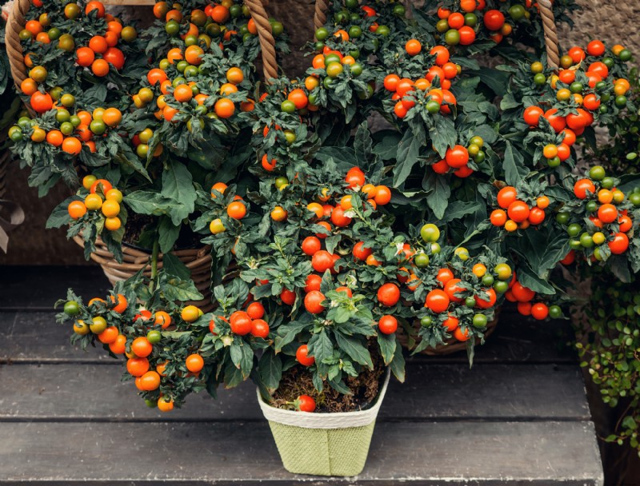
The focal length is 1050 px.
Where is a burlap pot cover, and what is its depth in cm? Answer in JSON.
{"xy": [323, 438], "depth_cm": 89.9}
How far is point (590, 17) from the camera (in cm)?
108.0
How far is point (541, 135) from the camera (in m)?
0.899
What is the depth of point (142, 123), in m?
0.923
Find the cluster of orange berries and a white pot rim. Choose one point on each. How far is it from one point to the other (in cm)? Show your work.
Cluster of orange berries: pixel (578, 96), depth ≈ 90.3 cm
White pot rim: pixel (326, 417), depth ≈ 88.2 cm
Difference in the image plane ≈ 34.9 cm
Depth difference = 90.3 − 88.2 = 2.1 cm
Distance = √(difference in the image plane² + depth difference²) = √(34.9² + 2.1²) = 35.0 cm
